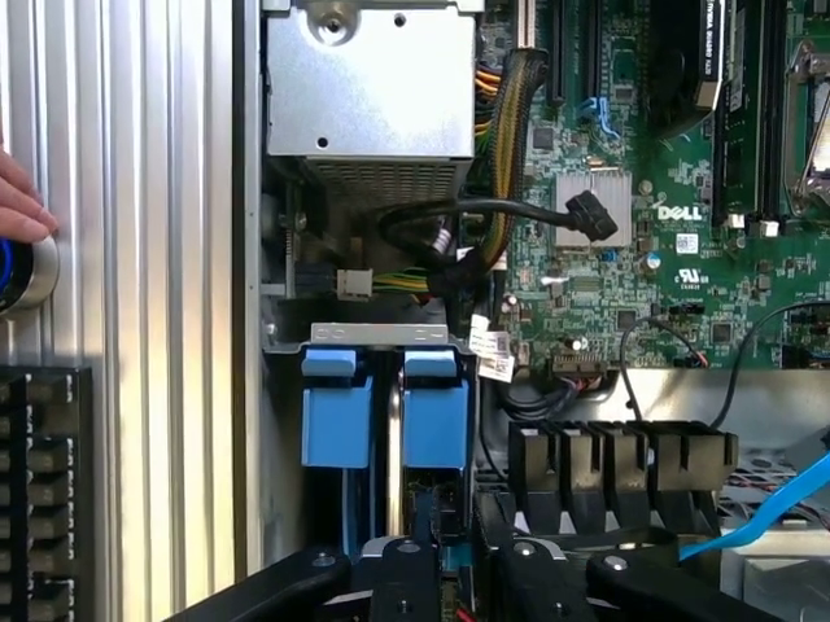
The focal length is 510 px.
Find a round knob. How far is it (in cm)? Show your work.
Pixel: (29, 272)
Edge pixels: (29, 244), (29, 309)
Span in pixels = 309 - 244 = 65 px
Real span ≈ 4.1 cm
Depth = focal length · real span / span in pixels = 510 · 4.1 / 65 = 32.2 cm
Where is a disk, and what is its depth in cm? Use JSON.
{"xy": [435, 408], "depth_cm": 16.8}
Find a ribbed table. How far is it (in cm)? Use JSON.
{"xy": [144, 259], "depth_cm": 32.4}
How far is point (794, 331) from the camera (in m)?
0.306
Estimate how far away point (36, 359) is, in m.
0.323
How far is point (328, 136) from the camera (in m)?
0.154
